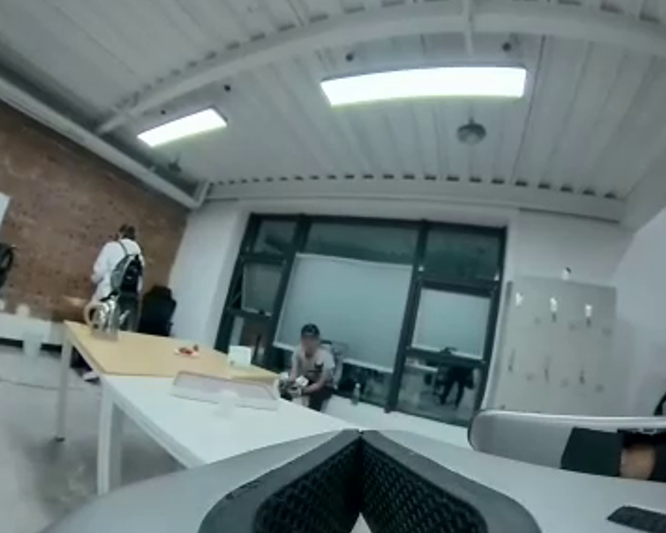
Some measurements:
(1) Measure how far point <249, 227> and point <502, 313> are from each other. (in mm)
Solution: 3515 mm
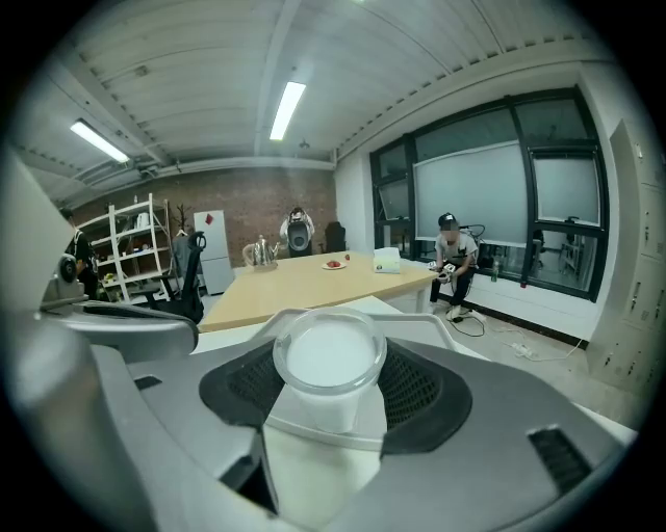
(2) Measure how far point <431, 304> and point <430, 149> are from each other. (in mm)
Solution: 2279 mm
